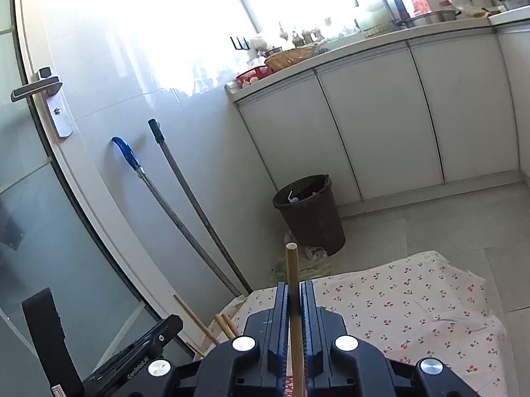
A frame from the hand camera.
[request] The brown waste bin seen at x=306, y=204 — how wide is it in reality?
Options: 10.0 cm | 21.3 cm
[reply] 21.3 cm
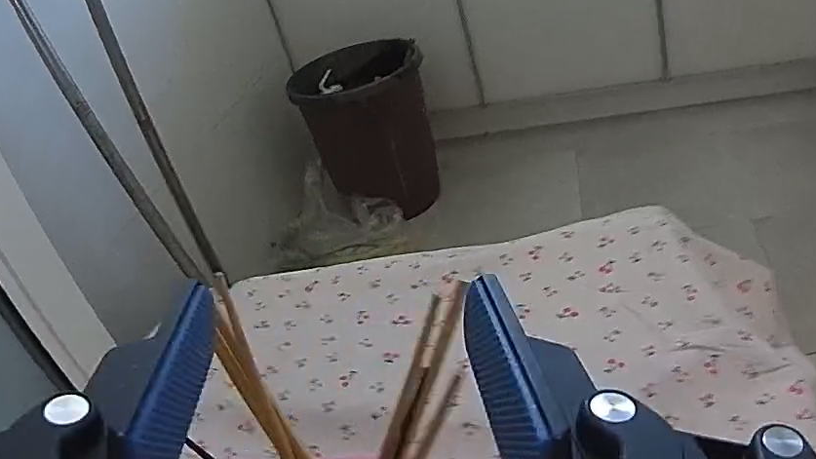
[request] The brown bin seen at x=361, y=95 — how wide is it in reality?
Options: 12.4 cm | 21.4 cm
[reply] 21.4 cm
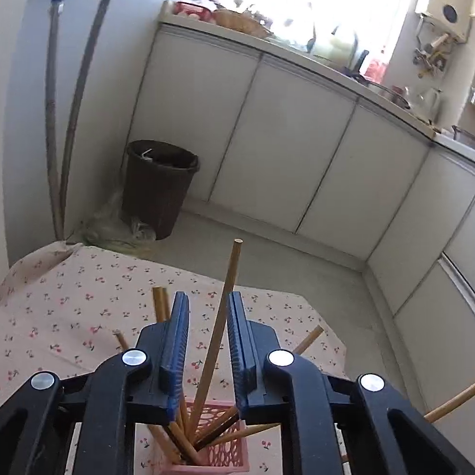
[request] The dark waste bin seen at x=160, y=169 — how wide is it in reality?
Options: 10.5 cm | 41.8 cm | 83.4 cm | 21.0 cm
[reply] 21.0 cm
